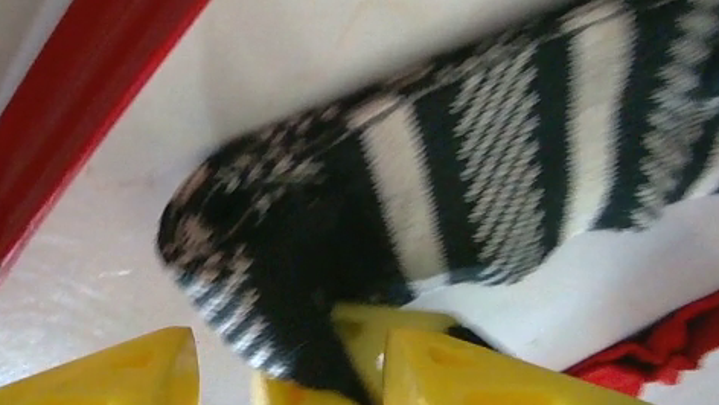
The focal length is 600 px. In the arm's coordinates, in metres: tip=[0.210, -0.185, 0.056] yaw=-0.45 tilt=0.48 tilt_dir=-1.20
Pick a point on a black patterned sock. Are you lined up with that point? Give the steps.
Black patterned sock: at (611, 110)
Going straight down, the gripper lands at: (246, 253)
Offset right in the picture ≈ 0.083 m
Offset up in the picture ≈ 0.003 m
Picture right, in the arm's axes = (cos(yaw), sin(yaw)) = (cos(-0.45), sin(-0.45)) = (0.900, -0.435)
Picture up, in the arm's axes = (-sin(yaw), cos(yaw)) = (0.435, 0.900)
Move = offset right · picture right + offset up · picture up = 0.083 · (0.900, -0.435) + 0.003 · (0.435, 0.900) = (0.076, -0.033) m
New position = tip + move = (0.210, -0.185) + (0.076, -0.033) = (0.286, -0.218) m
Length of the move = √(0.076² + (-0.033)²) = 0.083 m
Lined up (within 0.02 m)? 0.083 ≥ 0.02, so no
